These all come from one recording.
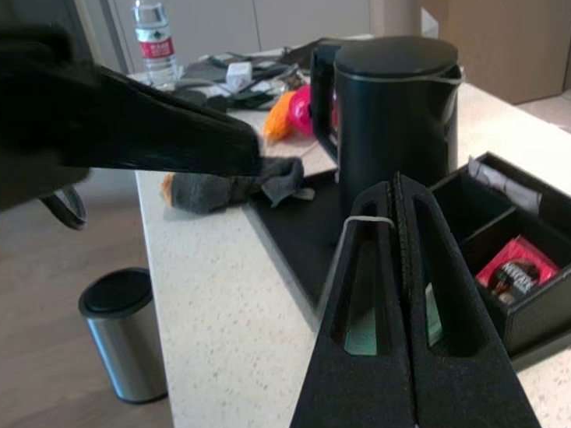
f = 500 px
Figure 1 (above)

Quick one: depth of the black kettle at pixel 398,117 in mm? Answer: 448 mm
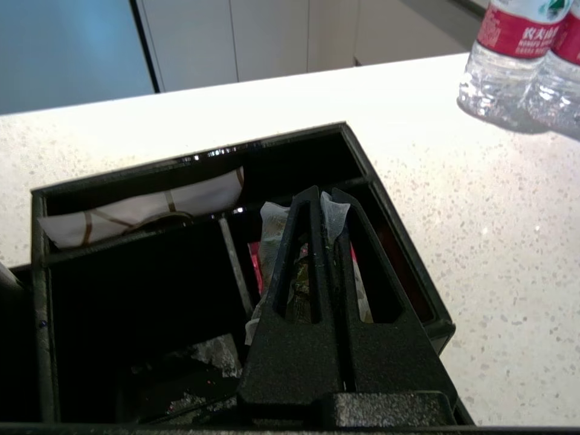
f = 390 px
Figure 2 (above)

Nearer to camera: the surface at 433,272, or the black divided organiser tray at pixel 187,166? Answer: the black divided organiser tray at pixel 187,166
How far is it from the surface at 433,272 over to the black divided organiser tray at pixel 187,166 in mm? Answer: 175 mm
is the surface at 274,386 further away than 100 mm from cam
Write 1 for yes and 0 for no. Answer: 0
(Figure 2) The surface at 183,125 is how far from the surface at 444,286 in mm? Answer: 267 mm
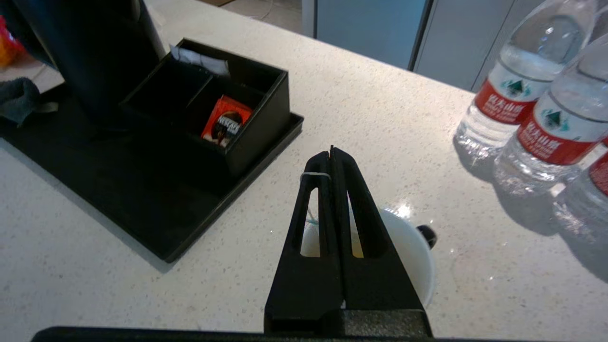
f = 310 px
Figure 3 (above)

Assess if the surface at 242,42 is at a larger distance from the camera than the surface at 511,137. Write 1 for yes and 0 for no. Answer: 1
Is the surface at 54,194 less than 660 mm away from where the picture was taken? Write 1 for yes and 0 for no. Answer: 1
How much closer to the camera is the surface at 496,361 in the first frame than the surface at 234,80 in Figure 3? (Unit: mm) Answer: 298 mm
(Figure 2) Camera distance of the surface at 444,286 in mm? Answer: 258 mm
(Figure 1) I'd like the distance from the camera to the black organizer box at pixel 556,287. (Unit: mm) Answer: 344 mm
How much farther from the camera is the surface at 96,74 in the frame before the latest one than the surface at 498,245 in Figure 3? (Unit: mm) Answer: 997 mm
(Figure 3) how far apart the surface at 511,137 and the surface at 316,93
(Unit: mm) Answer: 265 mm
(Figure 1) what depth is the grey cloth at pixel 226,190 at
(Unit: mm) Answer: 630 mm
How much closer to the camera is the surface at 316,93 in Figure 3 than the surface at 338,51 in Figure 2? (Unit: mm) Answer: 943 mm
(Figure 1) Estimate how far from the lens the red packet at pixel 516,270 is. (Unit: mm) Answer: 393 mm
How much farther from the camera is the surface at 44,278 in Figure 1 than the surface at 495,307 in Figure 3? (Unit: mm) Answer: 1776 mm
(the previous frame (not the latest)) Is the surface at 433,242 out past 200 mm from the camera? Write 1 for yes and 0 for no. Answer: 1
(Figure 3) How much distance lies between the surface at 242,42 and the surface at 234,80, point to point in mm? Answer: 241 mm
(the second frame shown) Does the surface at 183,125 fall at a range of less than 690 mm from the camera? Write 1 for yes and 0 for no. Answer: 1
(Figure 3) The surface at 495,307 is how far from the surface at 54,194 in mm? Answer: 476 mm
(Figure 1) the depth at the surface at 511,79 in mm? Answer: 2689 mm
